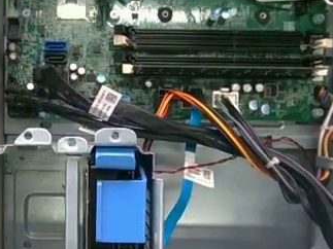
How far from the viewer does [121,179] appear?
17.3 cm

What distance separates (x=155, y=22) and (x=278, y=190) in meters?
0.17

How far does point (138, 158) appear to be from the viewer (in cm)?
18.1

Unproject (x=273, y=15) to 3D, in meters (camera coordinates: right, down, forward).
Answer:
(0.080, -0.083, 0.332)

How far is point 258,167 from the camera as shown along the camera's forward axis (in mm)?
274

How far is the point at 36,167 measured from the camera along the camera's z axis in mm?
313

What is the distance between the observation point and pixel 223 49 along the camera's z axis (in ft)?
1.04

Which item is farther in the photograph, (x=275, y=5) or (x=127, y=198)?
(x=275, y=5)

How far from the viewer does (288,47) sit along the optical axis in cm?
32.7

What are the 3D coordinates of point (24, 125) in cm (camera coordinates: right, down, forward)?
(-11.0, 0.1, 30.6)

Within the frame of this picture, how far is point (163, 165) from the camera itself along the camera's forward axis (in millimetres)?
330

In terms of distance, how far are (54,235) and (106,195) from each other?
17.0 cm

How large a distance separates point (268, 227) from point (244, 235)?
0.02 metres

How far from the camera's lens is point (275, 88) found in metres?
0.33

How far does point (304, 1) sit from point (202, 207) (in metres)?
0.18

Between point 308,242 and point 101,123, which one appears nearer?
point 101,123
